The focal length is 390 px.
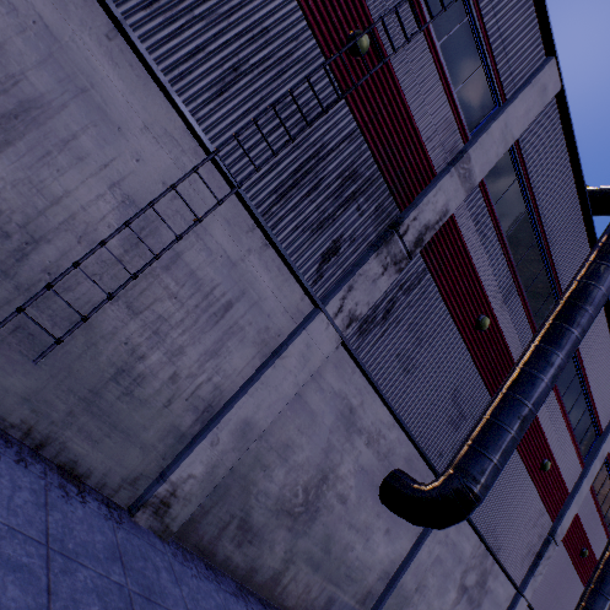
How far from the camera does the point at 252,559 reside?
27.9 feet

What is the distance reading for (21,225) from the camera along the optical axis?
4.98 metres

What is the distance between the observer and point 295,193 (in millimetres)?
7285

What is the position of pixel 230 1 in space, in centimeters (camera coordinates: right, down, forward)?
(-120, -484, 588)

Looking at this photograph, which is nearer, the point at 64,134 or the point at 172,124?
the point at 64,134

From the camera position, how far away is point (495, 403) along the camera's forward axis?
10.4m

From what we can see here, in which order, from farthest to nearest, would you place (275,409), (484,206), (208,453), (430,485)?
(484,206), (430,485), (275,409), (208,453)

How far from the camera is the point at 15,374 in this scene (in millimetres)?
5321

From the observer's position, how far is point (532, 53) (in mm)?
10597

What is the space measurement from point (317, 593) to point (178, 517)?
4.91 meters

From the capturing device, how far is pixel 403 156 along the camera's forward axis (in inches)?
341

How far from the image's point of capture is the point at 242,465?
25.8 feet

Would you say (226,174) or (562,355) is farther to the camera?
(562,355)

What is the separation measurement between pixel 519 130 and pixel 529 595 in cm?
1753

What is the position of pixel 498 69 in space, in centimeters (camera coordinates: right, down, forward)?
(491, -603, 994)

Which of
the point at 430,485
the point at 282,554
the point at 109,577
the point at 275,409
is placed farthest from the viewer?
the point at 430,485

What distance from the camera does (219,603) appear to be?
681 centimetres

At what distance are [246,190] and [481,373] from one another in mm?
9239

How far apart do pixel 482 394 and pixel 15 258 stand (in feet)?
40.4

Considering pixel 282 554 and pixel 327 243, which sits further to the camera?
pixel 282 554

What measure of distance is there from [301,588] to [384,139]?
10.3 m

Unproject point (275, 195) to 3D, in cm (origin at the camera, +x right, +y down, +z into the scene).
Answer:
(-56, -202, 706)

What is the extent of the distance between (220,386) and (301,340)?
1.77 m
